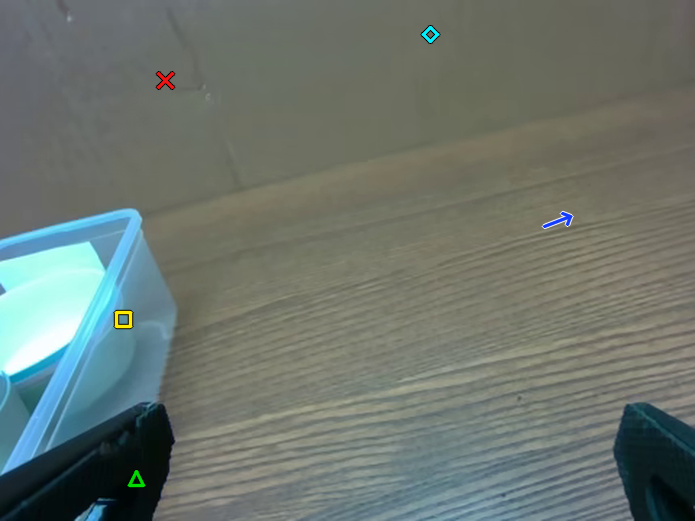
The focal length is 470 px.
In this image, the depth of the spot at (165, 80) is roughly fifty-five centimetres.
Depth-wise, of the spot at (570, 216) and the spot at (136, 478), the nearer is the spot at (136, 478).
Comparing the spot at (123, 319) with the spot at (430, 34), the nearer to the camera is the spot at (123, 319).
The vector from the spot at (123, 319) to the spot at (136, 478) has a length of twenty-six centimetres.
